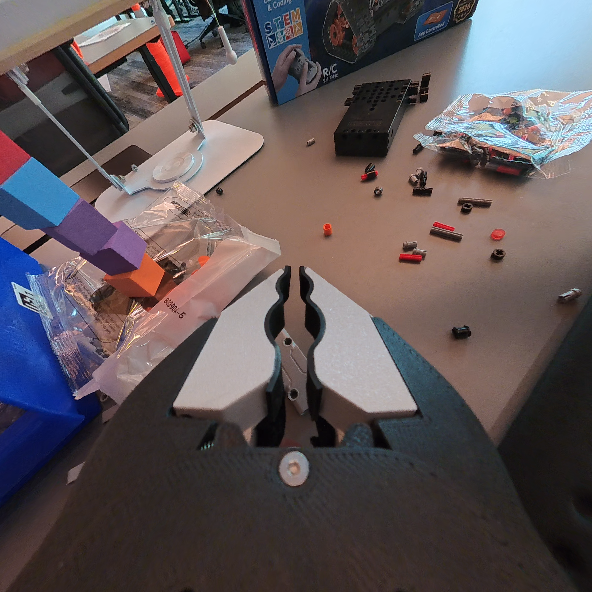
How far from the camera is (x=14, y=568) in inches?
6.04

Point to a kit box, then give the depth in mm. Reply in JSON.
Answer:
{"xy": [288, 48], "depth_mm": 327}

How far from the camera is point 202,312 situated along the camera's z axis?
186mm

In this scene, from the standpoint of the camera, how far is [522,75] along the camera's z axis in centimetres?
27.5

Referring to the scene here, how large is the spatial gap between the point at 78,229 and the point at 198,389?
148 millimetres

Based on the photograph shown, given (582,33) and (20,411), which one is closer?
(20,411)

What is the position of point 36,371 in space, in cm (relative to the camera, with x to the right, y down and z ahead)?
(-17.1, 5.0, 16.4)

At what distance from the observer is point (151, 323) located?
0.17 m

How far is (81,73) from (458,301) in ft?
4.88

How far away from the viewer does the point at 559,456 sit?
0.11 m

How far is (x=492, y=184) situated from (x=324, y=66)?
11.90 inches

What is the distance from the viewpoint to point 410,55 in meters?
0.36

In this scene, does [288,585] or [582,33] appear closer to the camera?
[288,585]

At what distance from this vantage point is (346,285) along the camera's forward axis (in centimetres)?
19.9

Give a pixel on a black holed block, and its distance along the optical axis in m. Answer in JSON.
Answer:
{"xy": [371, 125], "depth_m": 0.255}

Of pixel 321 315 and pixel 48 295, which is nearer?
pixel 321 315

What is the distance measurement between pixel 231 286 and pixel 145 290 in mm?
65

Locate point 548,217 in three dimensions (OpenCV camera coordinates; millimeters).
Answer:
(188, -59, 185)

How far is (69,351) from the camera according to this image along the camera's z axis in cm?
18.9
